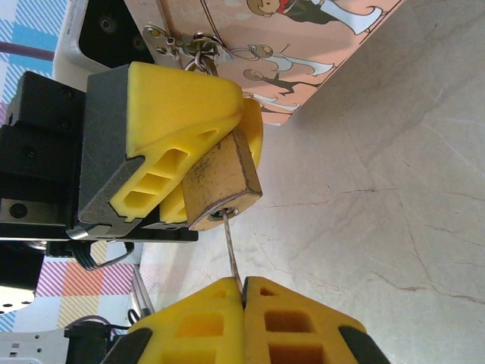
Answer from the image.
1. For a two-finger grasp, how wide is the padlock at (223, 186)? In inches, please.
About 1.1 in
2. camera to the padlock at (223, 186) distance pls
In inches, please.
About 3.7 in
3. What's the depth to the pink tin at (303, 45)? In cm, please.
About 11.1 cm
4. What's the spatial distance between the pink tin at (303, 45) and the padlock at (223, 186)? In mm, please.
About 62 mm
